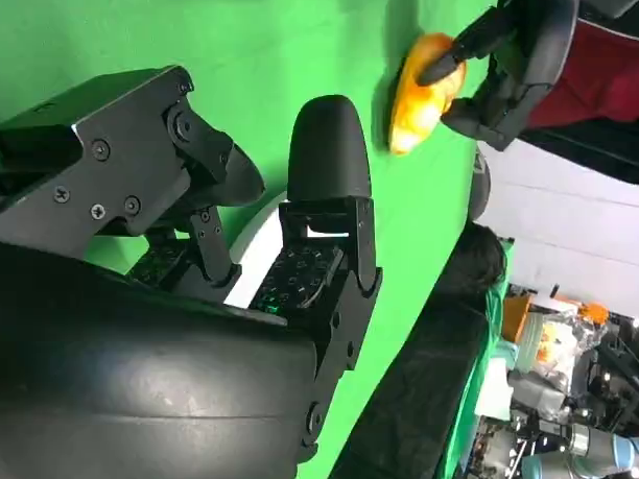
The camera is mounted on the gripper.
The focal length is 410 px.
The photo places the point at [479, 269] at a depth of 0.862m.
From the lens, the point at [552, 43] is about 0.300m away.
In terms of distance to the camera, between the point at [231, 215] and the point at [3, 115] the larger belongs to the point at [231, 215].
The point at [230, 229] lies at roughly 0.242m from the camera.
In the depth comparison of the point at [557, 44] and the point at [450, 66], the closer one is the point at [557, 44].
